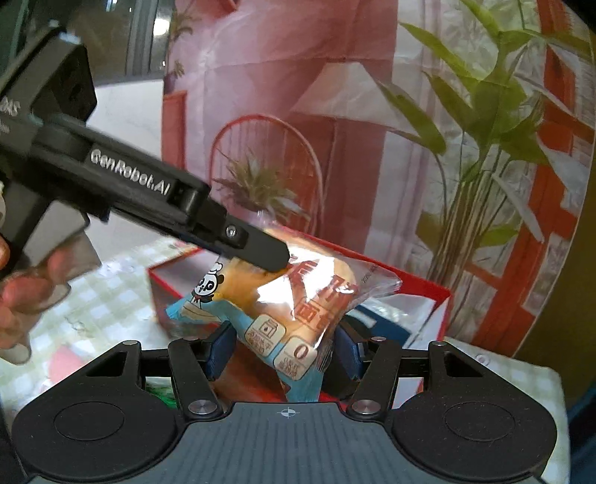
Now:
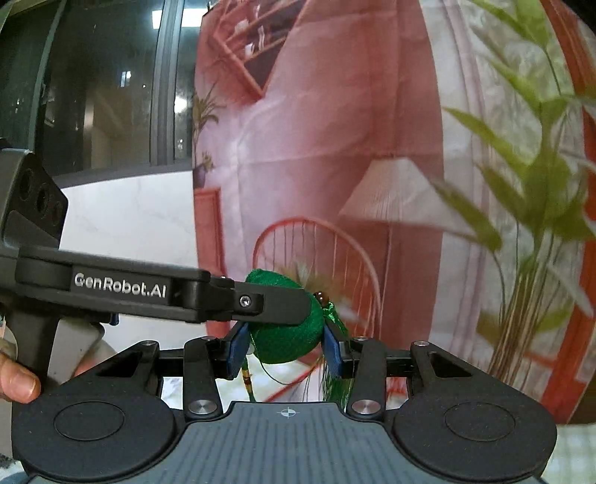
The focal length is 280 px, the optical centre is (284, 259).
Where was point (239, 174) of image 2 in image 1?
[205, 78]
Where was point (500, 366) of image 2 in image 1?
[440, 273]
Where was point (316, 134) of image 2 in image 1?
[278, 40]
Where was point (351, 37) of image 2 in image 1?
out of view
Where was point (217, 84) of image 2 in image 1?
[196, 0]
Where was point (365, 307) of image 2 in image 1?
[308, 200]
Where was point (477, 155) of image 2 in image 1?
[427, 65]
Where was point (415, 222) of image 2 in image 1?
[360, 119]
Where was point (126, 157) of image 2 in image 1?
[102, 70]
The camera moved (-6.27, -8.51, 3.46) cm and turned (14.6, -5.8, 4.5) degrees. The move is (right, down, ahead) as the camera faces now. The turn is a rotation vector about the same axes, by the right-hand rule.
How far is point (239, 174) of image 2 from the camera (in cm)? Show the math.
In image 1: (205, 78)
Lens distortion: too large to triangulate
Depth by eye ~ 77.7 cm
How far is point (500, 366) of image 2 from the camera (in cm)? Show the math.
In image 1: (440, 273)
Lens distortion: too large to triangulate
Depth by eye ~ 37.2 cm
